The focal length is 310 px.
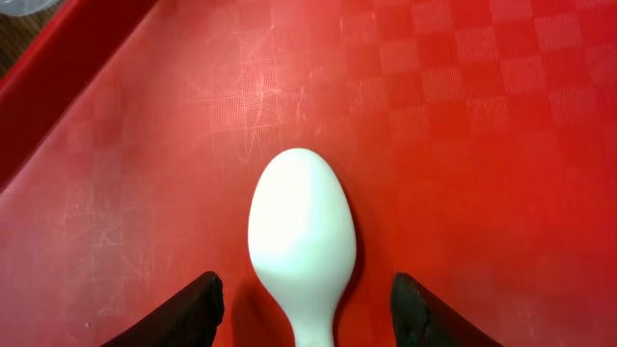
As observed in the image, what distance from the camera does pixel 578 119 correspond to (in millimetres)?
98

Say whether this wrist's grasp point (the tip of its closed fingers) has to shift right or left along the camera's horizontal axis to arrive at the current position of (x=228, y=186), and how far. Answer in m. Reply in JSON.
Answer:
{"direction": "left", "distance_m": 0.027}

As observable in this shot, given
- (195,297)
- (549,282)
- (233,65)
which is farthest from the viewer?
(233,65)

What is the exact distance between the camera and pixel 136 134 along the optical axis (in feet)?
0.398

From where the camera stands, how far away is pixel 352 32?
113mm

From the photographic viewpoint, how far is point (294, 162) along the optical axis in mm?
101

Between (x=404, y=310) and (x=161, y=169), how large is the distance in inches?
3.78

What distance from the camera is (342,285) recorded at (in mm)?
96

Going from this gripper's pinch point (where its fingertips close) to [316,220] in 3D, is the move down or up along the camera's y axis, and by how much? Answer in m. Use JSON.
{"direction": "up", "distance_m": 0.021}

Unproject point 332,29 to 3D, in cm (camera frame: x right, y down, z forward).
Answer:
(1.0, -5.3, 11.4)

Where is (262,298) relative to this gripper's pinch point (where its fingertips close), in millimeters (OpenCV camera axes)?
(-14, 8, 12)

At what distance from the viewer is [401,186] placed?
0.104 meters

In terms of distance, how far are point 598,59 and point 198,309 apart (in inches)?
5.55

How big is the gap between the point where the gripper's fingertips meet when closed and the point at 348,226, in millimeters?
23

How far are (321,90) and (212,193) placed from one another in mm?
54

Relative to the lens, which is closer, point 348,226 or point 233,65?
point 348,226

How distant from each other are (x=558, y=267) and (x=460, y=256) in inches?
1.12

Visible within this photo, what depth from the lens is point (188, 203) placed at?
11.5 cm

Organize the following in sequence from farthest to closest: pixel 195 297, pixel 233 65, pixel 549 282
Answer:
pixel 233 65
pixel 549 282
pixel 195 297

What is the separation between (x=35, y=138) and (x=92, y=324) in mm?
77

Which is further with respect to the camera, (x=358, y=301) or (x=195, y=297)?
(x=358, y=301)

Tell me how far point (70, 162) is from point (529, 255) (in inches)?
6.64

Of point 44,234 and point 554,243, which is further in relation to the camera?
point 44,234

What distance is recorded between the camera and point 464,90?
0.344 ft

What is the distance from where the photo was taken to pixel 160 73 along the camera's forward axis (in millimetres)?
123

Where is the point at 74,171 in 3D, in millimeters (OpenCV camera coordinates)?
(-92, -1, 123)

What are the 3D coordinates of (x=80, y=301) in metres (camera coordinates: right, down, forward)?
(-0.085, 0.048, 0.116)
